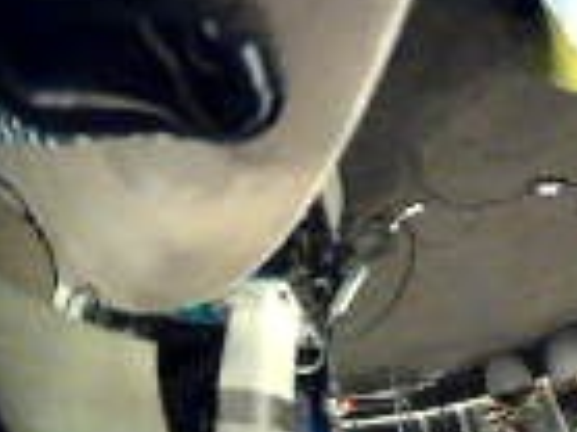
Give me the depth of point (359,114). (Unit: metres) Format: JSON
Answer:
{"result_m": 0.170}
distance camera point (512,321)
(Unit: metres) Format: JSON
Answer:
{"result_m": 1.862}
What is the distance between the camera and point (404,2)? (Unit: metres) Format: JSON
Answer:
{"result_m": 0.120}
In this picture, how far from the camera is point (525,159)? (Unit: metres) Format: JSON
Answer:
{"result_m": 0.921}
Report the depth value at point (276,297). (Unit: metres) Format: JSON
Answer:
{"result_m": 0.433}
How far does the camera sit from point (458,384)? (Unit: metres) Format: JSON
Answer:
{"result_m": 3.014}
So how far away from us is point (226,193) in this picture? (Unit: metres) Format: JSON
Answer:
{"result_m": 0.239}
